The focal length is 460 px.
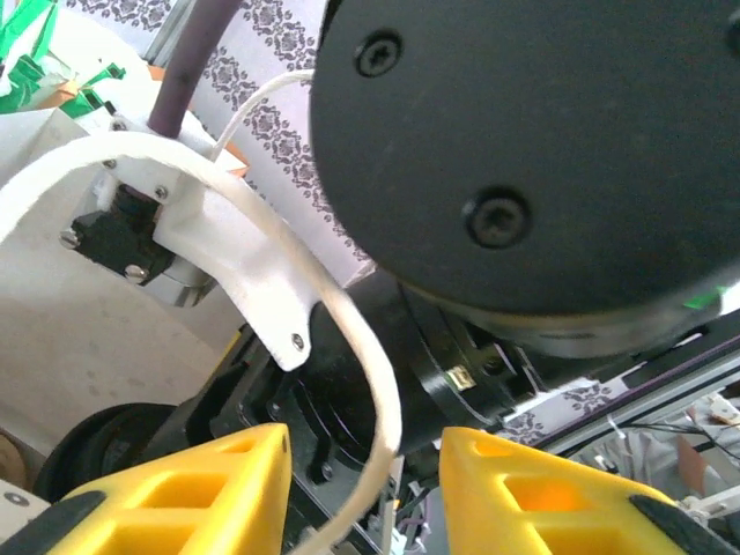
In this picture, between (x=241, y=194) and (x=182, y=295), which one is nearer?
(x=241, y=194)

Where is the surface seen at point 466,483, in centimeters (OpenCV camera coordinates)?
(1.7, 3.4, 7.5)

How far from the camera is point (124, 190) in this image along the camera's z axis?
4.62 inches

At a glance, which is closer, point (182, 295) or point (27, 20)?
point (182, 295)

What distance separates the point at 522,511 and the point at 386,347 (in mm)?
66

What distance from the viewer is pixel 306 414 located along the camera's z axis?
12.9cm

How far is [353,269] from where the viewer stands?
0.850 metres

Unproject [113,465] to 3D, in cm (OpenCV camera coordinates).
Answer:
(-9.3, 6.9, 16.9)

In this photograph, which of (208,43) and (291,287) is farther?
(291,287)

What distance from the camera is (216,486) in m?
0.071

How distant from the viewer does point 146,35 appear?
31.81 inches

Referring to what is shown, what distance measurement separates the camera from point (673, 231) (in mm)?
41

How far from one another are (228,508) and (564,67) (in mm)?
67

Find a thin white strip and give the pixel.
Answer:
[376, 383]

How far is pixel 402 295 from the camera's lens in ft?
0.414

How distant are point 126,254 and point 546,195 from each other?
11.4 centimetres

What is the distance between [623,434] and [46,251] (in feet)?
2.706

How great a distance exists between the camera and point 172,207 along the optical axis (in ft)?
0.388
